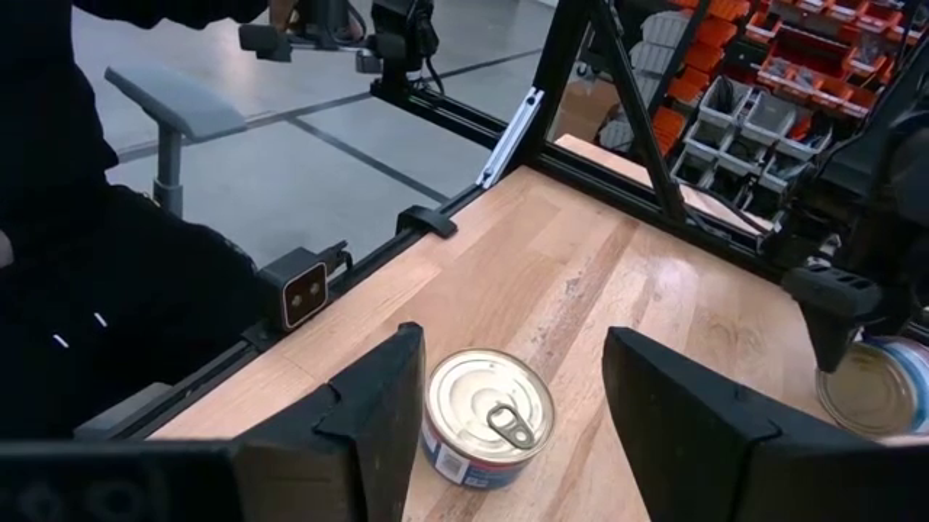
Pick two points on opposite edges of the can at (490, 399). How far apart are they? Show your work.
Physical size ≈ 8.7 cm
Edge pixels: (480, 487), (497, 350)
Size in the image = √((497 − 480)² + (487 − 350)²) = 138 px
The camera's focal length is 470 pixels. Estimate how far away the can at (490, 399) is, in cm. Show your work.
Distance from the camera = focal length × physical size / size in the image = 470 × 8.7 / 138 = 29.6 cm
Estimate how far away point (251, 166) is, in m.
2.030
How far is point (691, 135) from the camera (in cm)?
206.5
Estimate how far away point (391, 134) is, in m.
2.567
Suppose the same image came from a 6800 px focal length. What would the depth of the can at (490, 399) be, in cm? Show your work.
Distance from the camera = focal length × physical size / size in the image = 6800 × 8.7 / 138 = 428.7 cm
